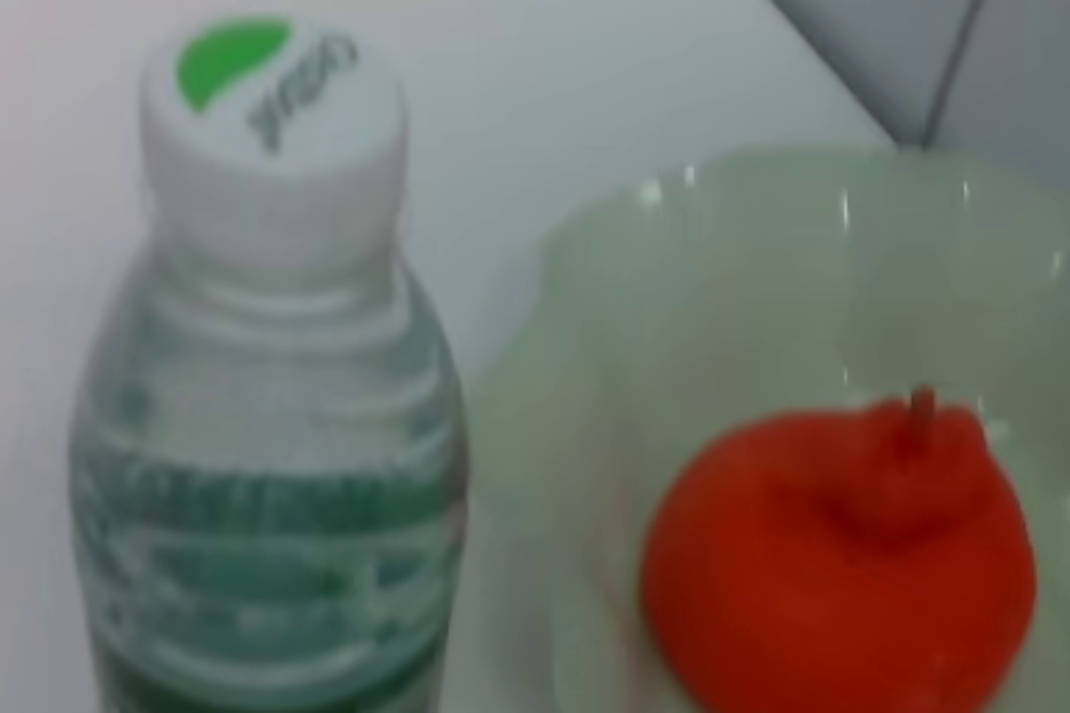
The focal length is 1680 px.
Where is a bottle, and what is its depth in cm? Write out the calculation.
Position in the image: (271, 419)
Endpoints: (71, 470), (466, 470)
Apparent size = 466 - 71 = 395 px
Physical size: about 5.7 cm
Depth = focal length * physical size / apparent size = 1680 * 5.7 / 395 = 24.2 cm
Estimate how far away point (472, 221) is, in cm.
46.0
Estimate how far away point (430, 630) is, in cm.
27.6
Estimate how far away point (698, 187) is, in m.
0.41
